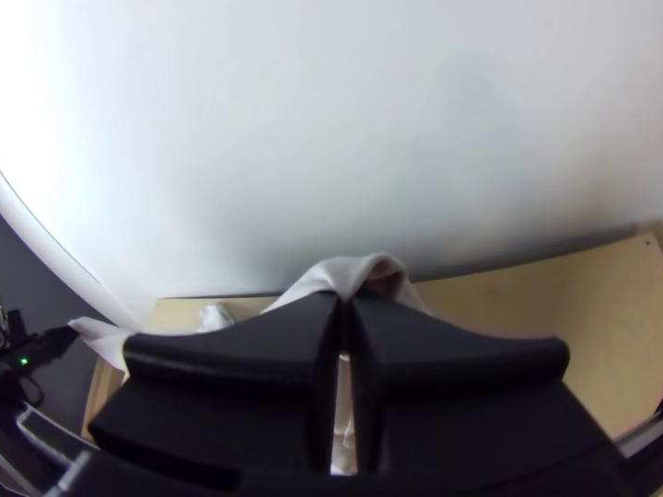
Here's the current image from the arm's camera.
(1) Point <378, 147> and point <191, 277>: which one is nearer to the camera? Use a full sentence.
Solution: Of point <378, 147> and point <191, 277>, the one in front from the camera's view is point <378, 147>.
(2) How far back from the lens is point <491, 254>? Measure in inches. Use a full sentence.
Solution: Measured from the camera, point <491, 254> is 18.9 inches away.
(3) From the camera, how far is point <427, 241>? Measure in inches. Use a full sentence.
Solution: Relative to the camera, point <427, 241> sits at a depth of 19.1 inches.
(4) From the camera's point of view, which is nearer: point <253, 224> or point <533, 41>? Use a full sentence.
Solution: Depth-wise, of point <253, 224> and point <533, 41>, the nearer is point <533, 41>.
